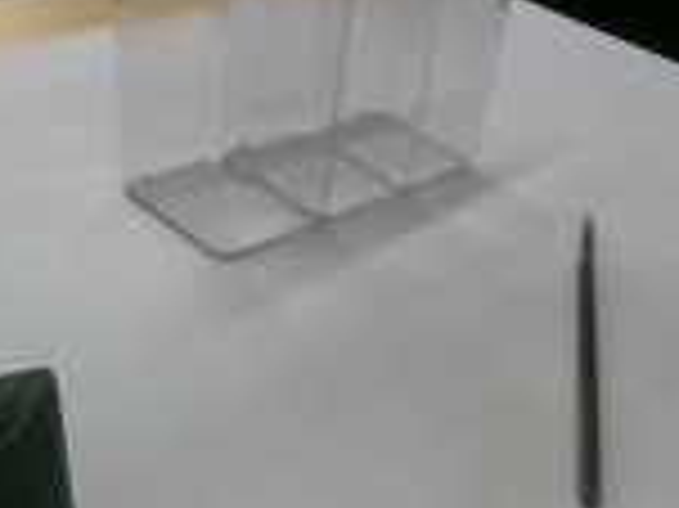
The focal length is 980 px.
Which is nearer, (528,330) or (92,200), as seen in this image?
(528,330)

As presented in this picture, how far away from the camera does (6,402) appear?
0.085m

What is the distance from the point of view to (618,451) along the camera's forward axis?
0.837ft

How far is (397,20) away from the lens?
0.310m

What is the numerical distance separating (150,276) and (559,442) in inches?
5.15

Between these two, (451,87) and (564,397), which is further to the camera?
(451,87)

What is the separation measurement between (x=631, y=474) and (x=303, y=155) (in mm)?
139

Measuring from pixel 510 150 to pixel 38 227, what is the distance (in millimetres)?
190

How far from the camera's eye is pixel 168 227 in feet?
1.063

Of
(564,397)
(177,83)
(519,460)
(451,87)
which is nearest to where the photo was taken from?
(519,460)

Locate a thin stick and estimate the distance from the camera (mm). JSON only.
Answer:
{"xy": [582, 361], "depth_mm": 283}

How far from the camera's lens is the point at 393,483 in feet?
0.777

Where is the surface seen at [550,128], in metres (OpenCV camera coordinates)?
(0.093, -0.055, 0.425)

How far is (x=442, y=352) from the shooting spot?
28.3cm

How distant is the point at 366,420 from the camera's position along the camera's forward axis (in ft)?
0.836

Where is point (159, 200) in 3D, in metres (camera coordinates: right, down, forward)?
(-0.057, -0.017, 0.323)

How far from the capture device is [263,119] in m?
0.292

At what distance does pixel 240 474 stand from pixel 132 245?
0.339 feet
